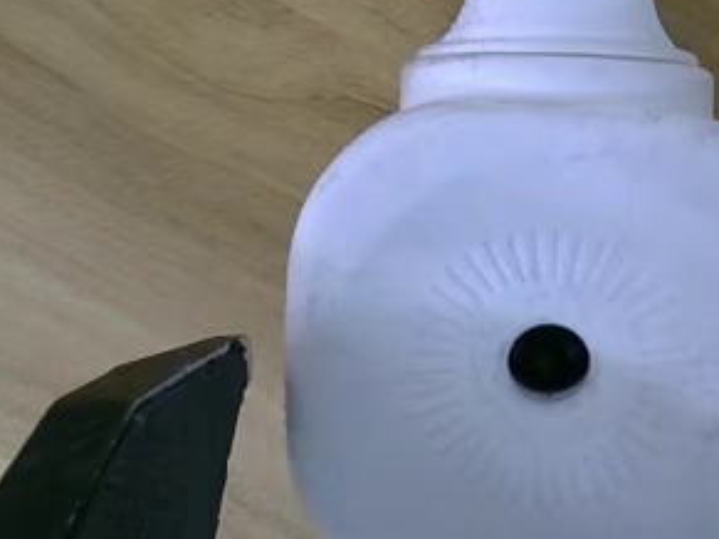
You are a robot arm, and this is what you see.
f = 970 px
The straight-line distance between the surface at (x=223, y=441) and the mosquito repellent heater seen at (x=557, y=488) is 3.4 cm.
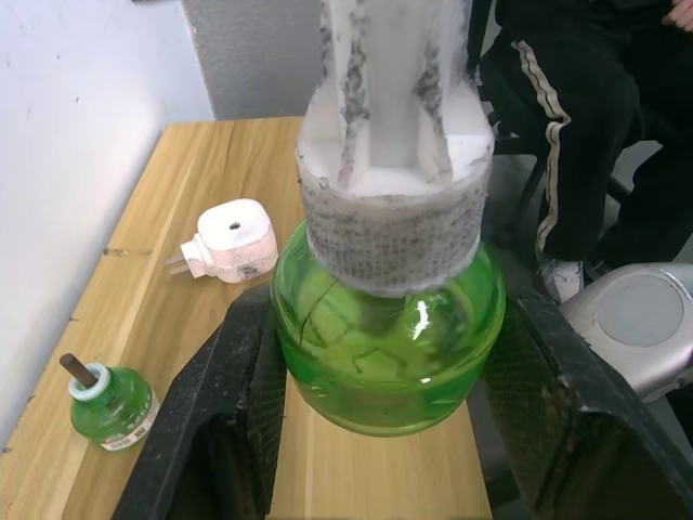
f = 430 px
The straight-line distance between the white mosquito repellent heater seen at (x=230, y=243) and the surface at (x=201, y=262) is 2.9 cm.
